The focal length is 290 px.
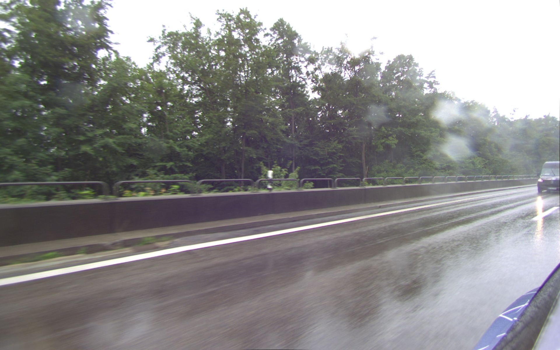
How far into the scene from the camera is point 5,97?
15.0m

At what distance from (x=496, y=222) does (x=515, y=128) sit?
76.2 meters

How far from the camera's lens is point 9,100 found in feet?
48.1

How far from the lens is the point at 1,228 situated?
520cm

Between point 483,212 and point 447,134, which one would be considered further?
point 447,134

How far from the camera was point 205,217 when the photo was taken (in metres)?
7.79

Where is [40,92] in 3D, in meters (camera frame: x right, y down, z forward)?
(-13.08, -4.22, 16.04)

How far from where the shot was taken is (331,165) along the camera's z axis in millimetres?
31012

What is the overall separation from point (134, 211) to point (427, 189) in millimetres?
15964

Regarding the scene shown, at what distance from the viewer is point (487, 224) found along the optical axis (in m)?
8.41

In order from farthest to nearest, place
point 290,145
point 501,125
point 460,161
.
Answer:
point 501,125, point 460,161, point 290,145

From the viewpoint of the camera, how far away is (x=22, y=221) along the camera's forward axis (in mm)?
5377

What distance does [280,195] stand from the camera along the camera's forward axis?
31.5ft

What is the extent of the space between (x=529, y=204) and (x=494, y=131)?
56726mm

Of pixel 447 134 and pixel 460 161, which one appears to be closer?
pixel 460 161

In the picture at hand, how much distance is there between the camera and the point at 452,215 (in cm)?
1004

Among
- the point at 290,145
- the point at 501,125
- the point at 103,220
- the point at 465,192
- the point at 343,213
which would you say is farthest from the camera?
the point at 501,125

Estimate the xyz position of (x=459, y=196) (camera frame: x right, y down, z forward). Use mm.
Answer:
(11121, 1439, 17596)

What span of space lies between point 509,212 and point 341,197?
6.14 m

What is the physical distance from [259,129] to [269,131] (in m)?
1.21

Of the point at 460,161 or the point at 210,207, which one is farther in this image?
the point at 460,161

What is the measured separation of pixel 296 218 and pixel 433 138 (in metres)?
34.6

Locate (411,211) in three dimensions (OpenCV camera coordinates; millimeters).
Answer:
(5211, 1477, 11155)
